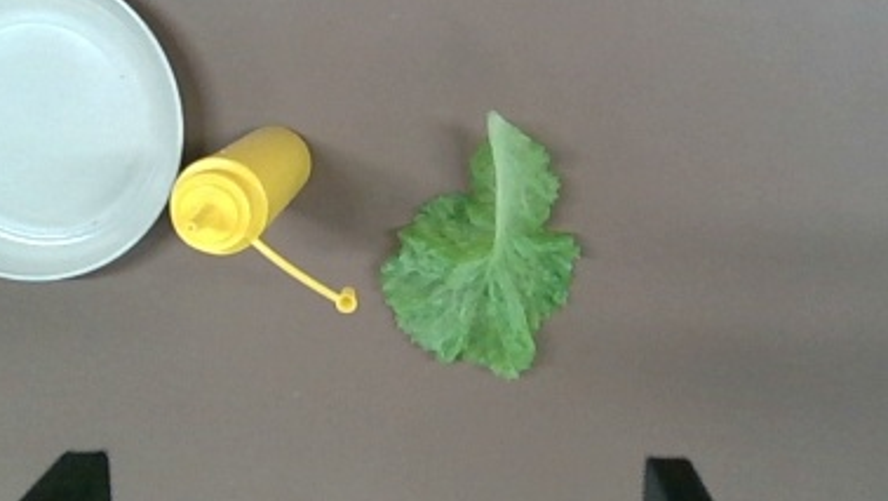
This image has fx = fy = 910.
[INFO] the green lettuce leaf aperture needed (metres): 0.11
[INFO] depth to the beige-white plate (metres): 0.57
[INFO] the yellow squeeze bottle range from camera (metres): 0.43
